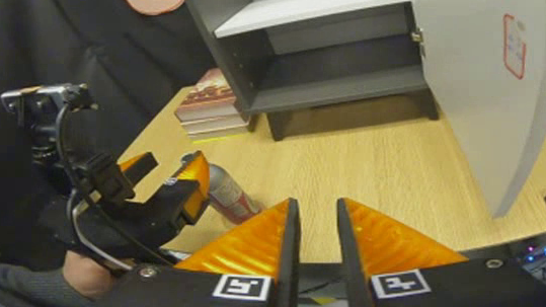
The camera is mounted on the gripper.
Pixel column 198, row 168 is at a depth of 38.7 cm.
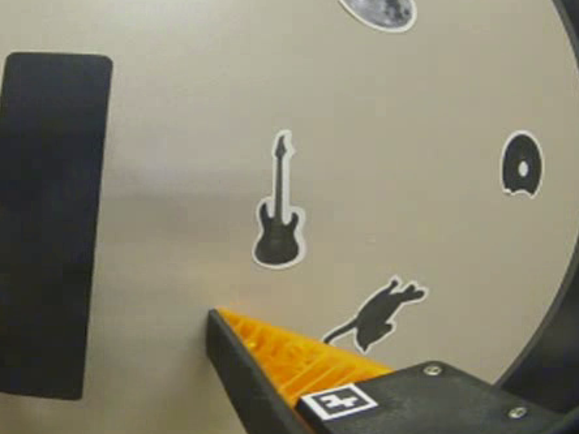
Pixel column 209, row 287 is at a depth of 17.5 cm.
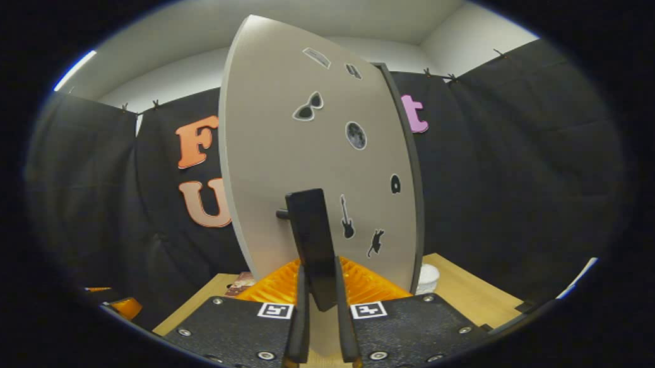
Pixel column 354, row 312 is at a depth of 6.3 cm.
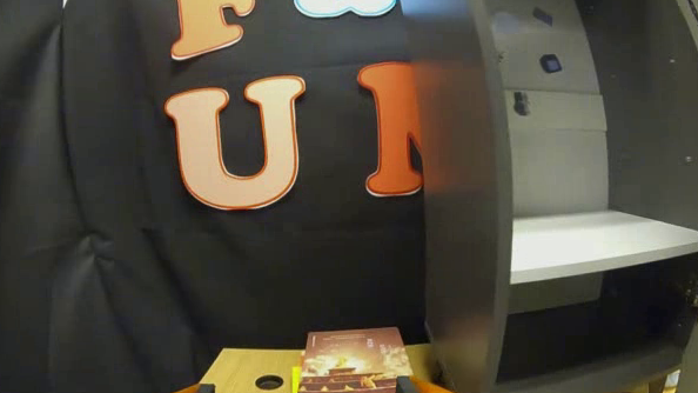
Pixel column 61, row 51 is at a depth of 73.5 cm.
